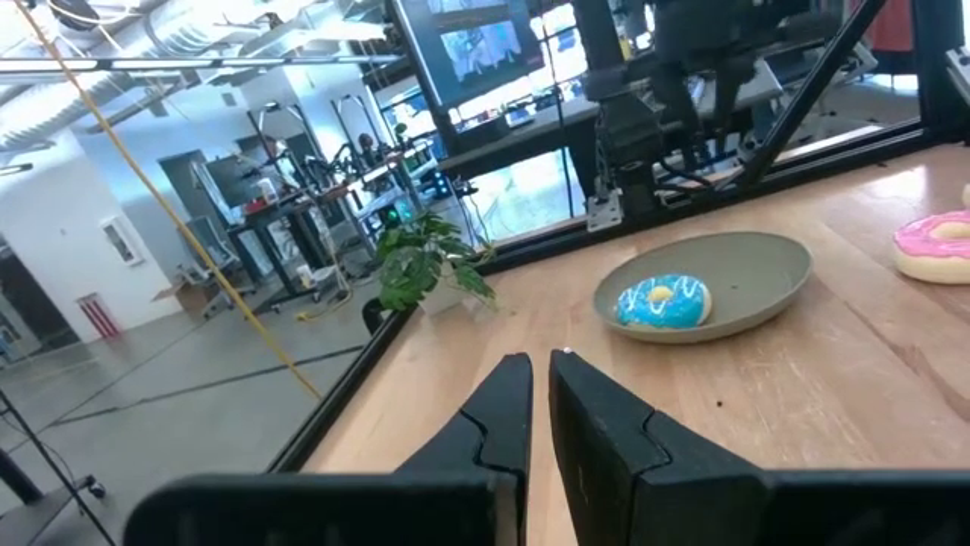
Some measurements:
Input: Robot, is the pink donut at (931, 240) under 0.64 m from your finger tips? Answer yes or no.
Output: Yes.
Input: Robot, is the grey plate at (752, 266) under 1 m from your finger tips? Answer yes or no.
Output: Yes.
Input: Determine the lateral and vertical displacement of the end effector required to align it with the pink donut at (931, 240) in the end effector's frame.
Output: 0.331 m to the right / 0.045 m down.
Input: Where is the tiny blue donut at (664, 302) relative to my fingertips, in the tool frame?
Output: 0.144 m to the right / 0.113 m down / 0.305 m forward.
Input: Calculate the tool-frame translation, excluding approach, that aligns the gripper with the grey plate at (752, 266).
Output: 0.242 m to the right / 0.094 m down.
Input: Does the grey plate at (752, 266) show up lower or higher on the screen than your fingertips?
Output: Higher.
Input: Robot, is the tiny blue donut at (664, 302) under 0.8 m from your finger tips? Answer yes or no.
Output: Yes.
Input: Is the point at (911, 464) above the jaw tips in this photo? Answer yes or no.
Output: No.
